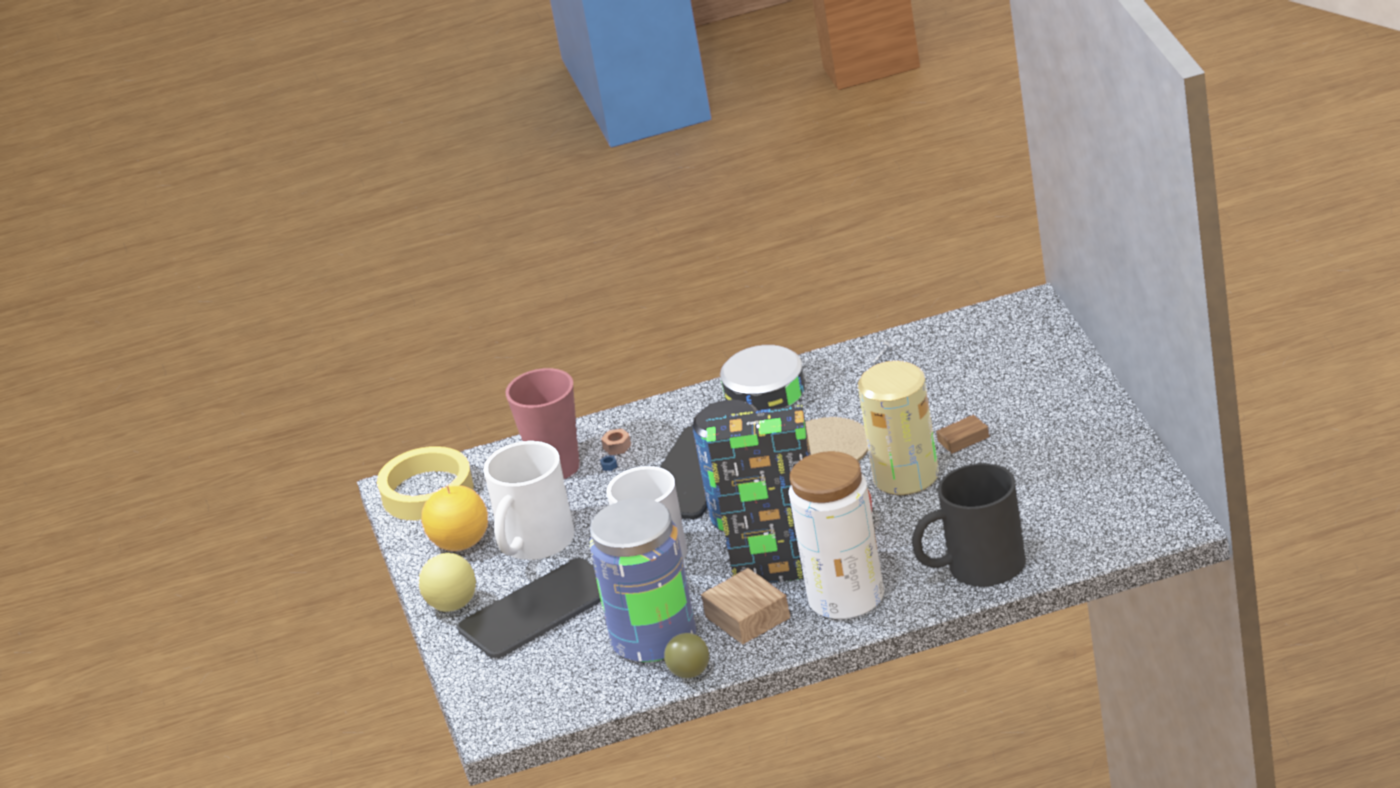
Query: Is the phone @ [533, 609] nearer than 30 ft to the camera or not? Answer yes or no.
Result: yes
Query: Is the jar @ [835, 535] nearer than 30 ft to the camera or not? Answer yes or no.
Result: yes
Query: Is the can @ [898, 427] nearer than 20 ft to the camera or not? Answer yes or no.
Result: yes
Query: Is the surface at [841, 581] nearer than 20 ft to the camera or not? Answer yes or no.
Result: yes
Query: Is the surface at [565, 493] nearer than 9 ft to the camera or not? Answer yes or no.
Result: no
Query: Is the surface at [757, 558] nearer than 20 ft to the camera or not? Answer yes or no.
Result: yes
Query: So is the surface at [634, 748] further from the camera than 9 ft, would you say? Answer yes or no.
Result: yes
